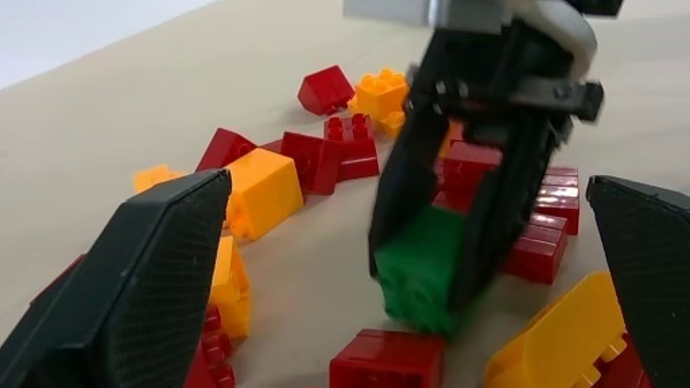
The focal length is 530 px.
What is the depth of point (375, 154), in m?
0.33
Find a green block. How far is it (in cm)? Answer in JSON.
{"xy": [417, 264], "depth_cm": 19.9}
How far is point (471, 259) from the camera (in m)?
0.19
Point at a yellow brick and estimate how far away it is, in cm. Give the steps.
Location: (267, 190)
Opposite edges: (263, 234), (265, 150)
Size in pixels = sqrt((265 - 263)**2 + (234 - 150)**2) = 84 px
Actual size ~ 4.8 cm
Depth = focal length * actual size / size in pixels = 530 * 4.8 / 84 = 30.3 cm
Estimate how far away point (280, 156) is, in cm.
29.8
